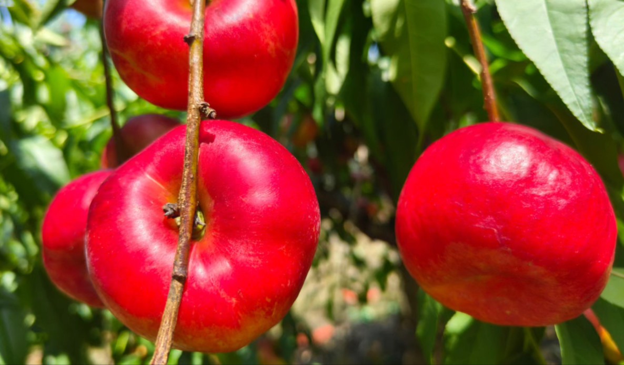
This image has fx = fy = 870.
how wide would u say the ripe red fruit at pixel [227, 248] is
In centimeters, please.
6.6
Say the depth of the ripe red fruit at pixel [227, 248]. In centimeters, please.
23.7
